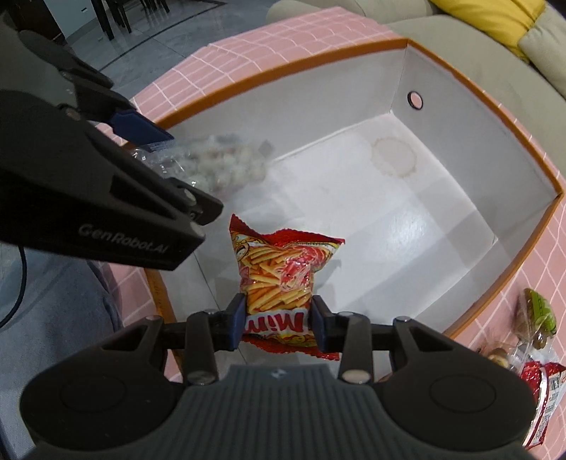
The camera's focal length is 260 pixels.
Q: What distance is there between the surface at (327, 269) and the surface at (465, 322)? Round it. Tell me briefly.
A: Roughly 0.14 m in a straight line.
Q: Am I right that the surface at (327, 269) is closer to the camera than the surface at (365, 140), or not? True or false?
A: true
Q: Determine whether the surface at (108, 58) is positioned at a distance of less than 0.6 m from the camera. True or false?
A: false
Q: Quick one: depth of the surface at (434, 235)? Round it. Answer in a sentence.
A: It's roughly 0.23 m from the lens.
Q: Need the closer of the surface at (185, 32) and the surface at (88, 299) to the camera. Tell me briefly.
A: Should be the surface at (88, 299).
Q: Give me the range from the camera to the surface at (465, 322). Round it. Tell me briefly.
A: Approximately 0.10 m.
